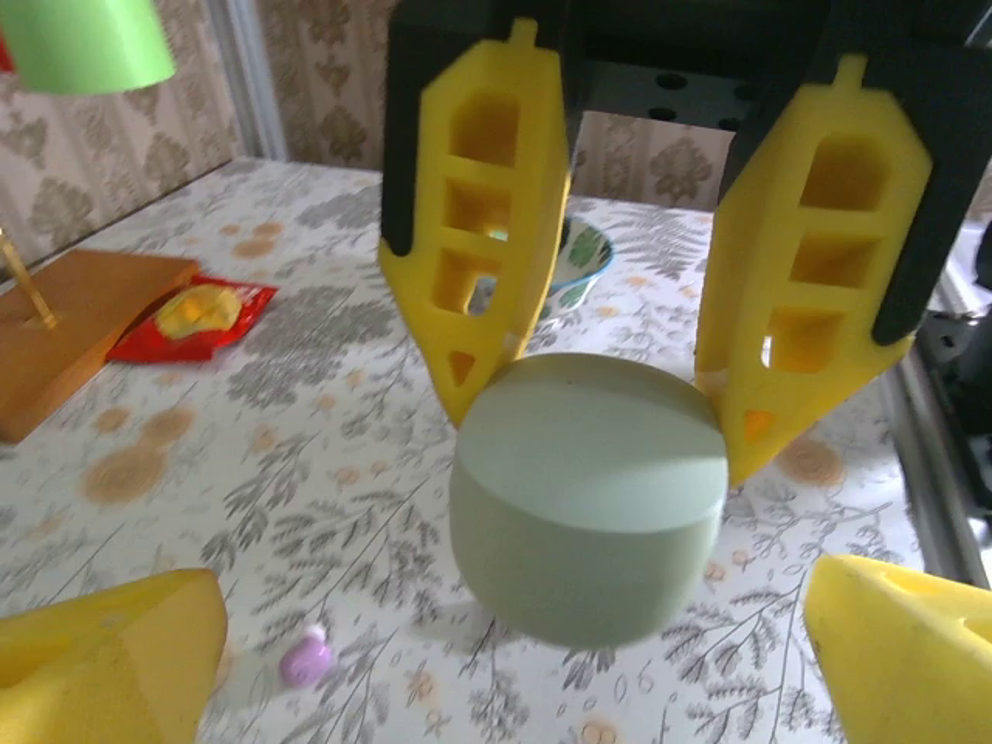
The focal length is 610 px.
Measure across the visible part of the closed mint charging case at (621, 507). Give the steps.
True span ≈ 3.6 cm
Endpoints: (451, 478), (720, 525)
Apparent span = √((720 - 451)² + (525 - 478)²) = 273 px
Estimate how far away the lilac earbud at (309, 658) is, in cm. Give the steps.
True span ≈ 1.7 cm
Endpoints: (293, 646), (325, 671)
Apparent span = √((325 - 293)² + (671 - 646)²) = 41 px
Distance from the camera = focal length · true span / apparent span = 610 · 1.7 / 41 = 25.3 cm
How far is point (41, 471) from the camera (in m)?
0.350
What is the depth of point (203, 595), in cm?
8.8
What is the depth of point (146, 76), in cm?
35.8
